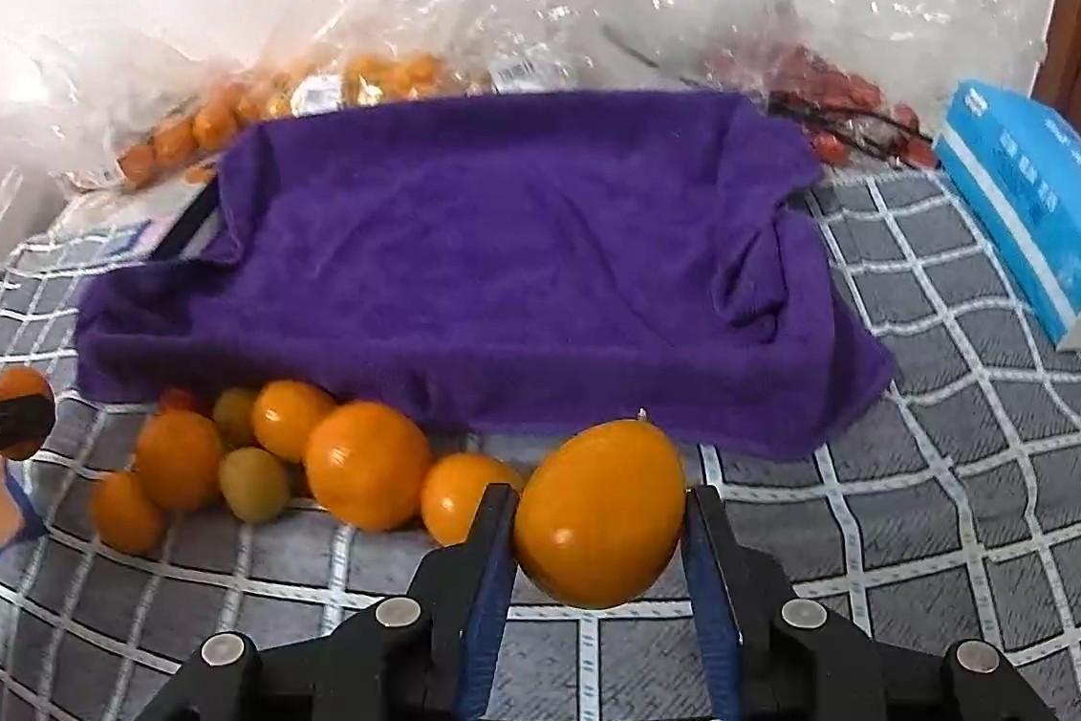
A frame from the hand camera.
**A list sorted from nearest to farthest from the camera puts the smooth oval orange fruit at (454,485) before the smooth egg-shaped yellow-orange fruit at (602,511). Is that order wrong or correct?**
wrong

**If I want a cropped picture showing the egg-shaped orange fruit at (369,459) without the smooth egg-shaped yellow-orange fruit at (602,511), should I cut from the left or right side?**
right

**To place a cup beside the egg-shaped orange fruit at (369,459) on the side away from the smooth egg-shaped yellow-orange fruit at (602,511), should it go right or left of the egg-shaped orange fruit at (369,459) in the image?**
left

**Comparing closeness to the camera, which of these claims is a mistake: the smooth oval orange fruit at (454,485) is nearer or the smooth egg-shaped yellow-orange fruit at (602,511) is nearer?**
the smooth oval orange fruit is nearer

